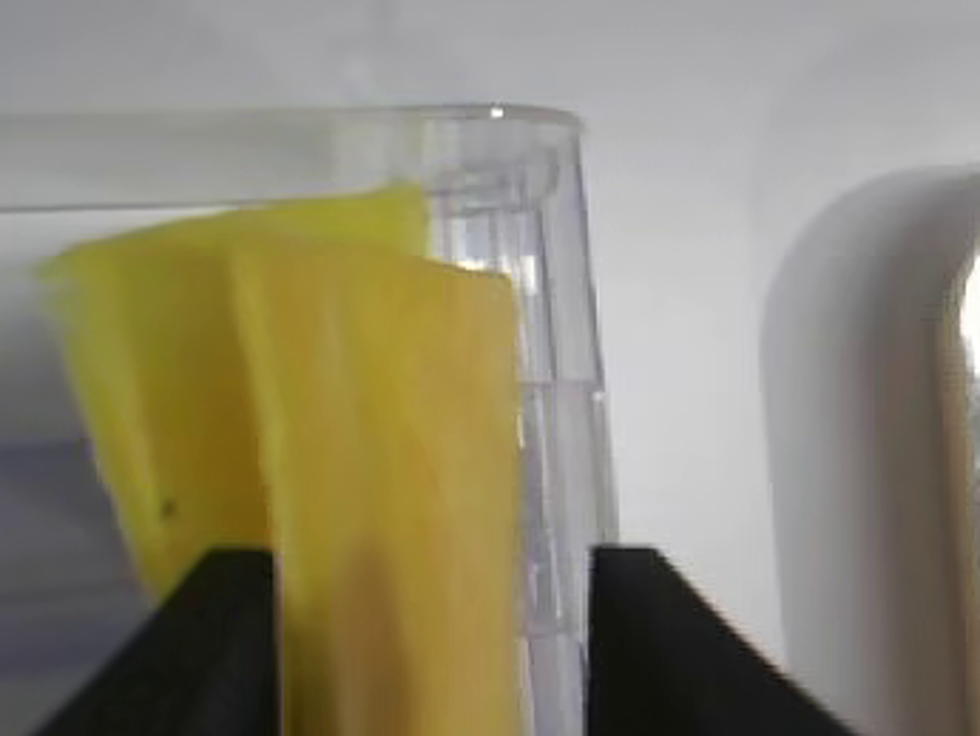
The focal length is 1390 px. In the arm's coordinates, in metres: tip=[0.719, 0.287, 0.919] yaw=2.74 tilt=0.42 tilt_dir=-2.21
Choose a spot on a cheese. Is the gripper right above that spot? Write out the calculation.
Cheese: pixel (339, 566)
Where the gripper would land: (420, 623)
Gap right in the picture ≈ -0.008 m
Gap up in the picture ≈ 0.005 m
Picture right, in the arm's axes = (cos(yaw), sin(yaw)) = (cos(2.74), sin(2.74)) = (-0.920, 0.391)
Picture up, in the arm's axes = (-sin(yaw), cos(yaw)) = (-0.391, -0.920)
Move = gap right × picture right + gap up × picture up = -0.008 × (-0.920, 0.391) + 0.005 × (-0.391, -0.920) = (0.005, -0.008) m
Target = tip + move = (0.719, 0.287) + (0.005, -0.008) = (0.724, 0.279) m
Distance to move = √(0.005² + (-0.008)²) = 0.009 m
Lined up (within 0.02 m)? 0.009 < 0.02, so yes
